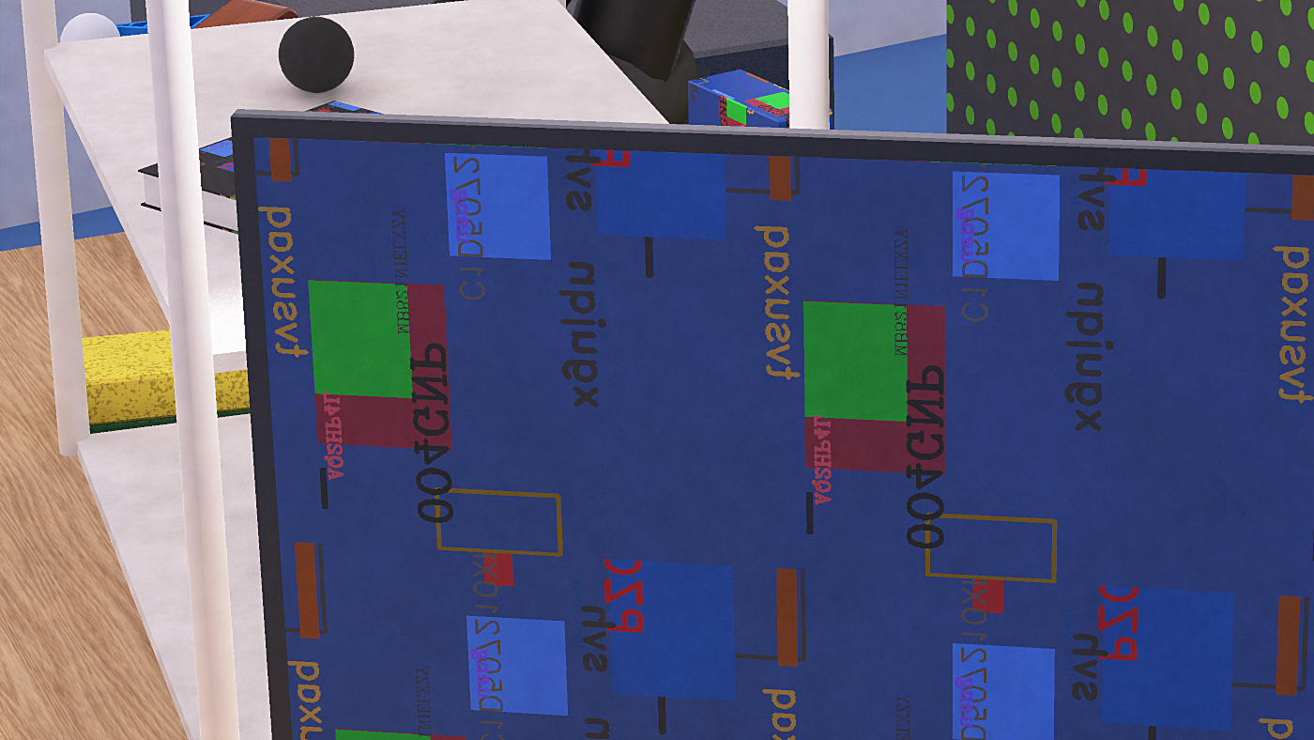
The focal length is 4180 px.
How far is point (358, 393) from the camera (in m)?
1.672
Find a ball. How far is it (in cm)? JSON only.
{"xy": [315, 54], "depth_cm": 217.3}
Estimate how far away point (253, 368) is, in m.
1.677
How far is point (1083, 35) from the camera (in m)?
2.725
